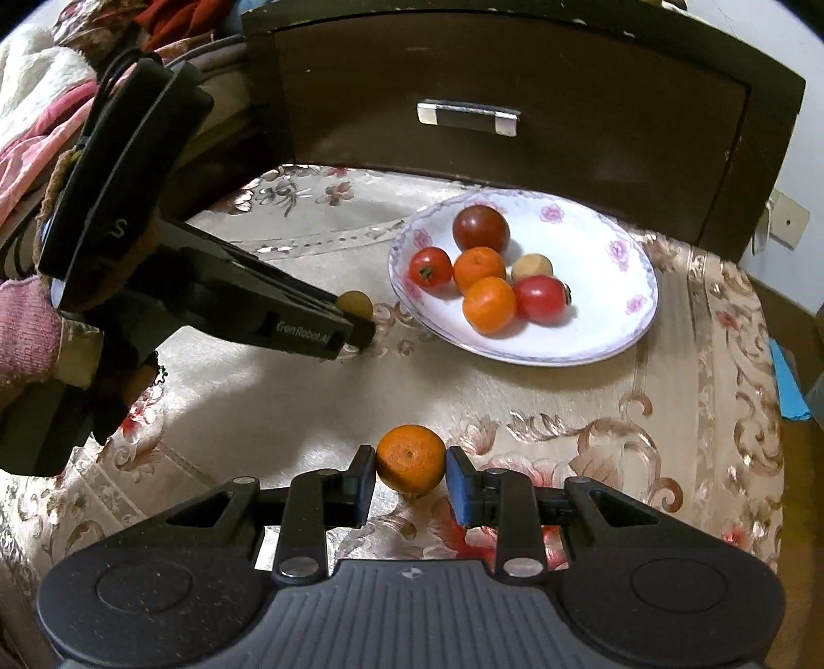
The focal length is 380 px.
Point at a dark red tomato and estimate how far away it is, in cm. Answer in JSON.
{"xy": [479, 226], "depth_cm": 24.3}
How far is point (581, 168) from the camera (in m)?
0.270
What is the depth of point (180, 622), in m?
0.037
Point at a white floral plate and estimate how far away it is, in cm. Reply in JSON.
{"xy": [607, 273], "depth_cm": 24.6}
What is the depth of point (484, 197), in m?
0.284
